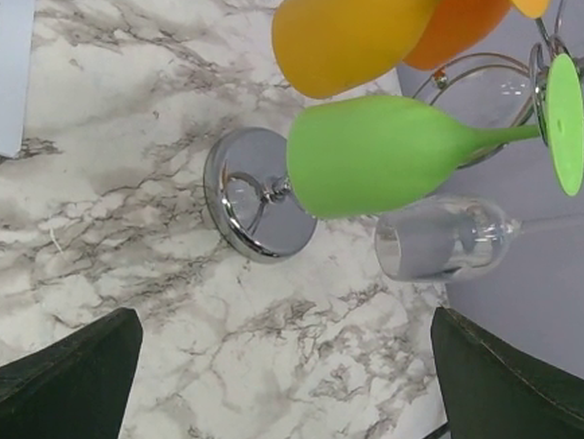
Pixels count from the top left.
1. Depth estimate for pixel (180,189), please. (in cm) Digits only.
51.0
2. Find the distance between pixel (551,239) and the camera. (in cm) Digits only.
73.7
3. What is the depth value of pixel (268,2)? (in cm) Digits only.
67.0
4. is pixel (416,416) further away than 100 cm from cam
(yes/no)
no
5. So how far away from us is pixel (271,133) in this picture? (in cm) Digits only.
58.7
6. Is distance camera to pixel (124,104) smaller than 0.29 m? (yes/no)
no
